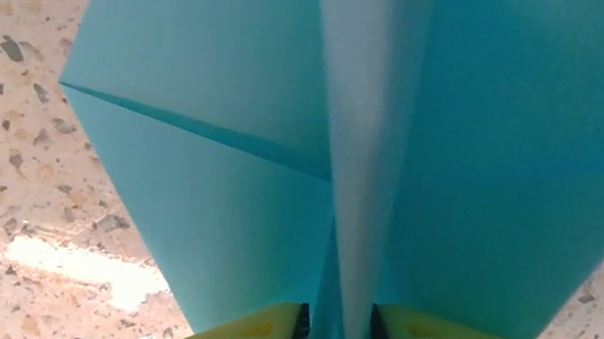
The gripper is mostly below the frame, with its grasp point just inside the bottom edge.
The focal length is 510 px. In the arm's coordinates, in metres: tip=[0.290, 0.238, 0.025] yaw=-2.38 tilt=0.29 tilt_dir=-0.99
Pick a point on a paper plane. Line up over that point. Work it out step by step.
Paper plane: at (227, 82)
Spot straight below the gripper: (339, 329)
Error right in the picture ≈ -0.019 m
Error up in the picture ≈ 0.045 m
Picture right, in the arm's axes = (cos(yaw), sin(yaw)) = (cos(-2.38), sin(-2.38)) = (-0.724, -0.690)
Picture up, in the arm's axes = (-sin(yaw), cos(yaw)) = (0.690, -0.724)
Move = error right · picture right + error up · picture up = -0.019 · (-0.724, -0.690) + 0.045 · (0.690, -0.724) = (0.045, -0.019) m
Target = tip + move = (0.290, 0.238) + (0.045, -0.019) = (0.335, 0.219) m
Distance to move = √(0.045² + (-0.019)²) = 0.049 m
Lined up already (within 0.02 m)? 0.049 ≥ 0.02, so no
